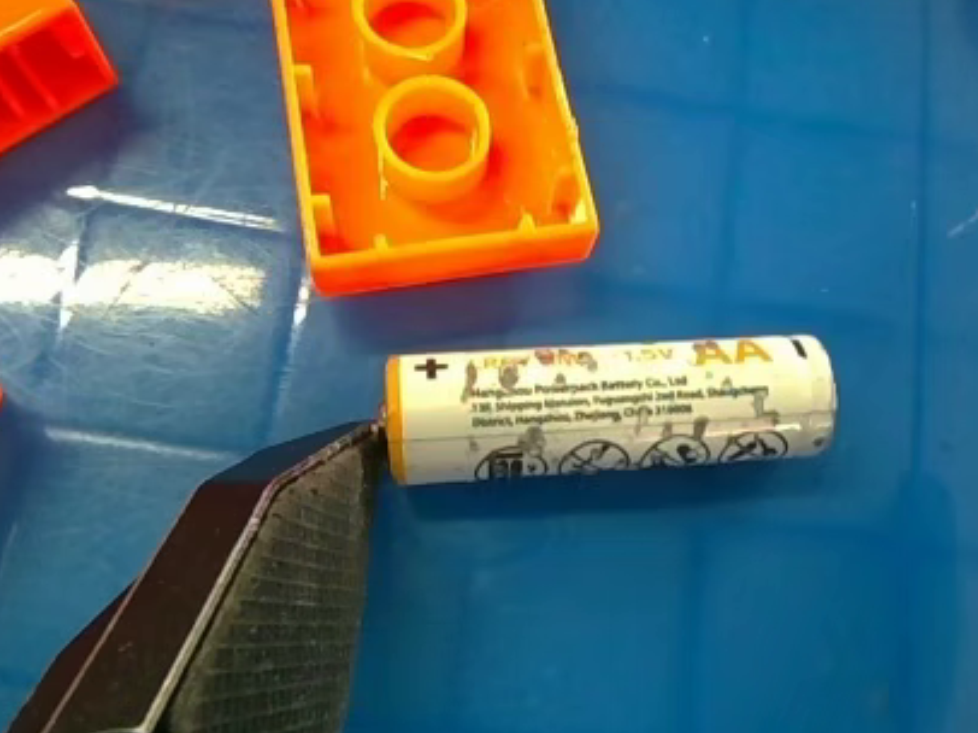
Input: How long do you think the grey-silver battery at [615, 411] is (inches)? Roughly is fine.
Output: 2 inches or so.
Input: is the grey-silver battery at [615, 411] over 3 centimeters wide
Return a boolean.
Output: false
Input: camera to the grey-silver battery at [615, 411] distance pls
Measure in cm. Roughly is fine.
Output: Looks like 10 centimeters.
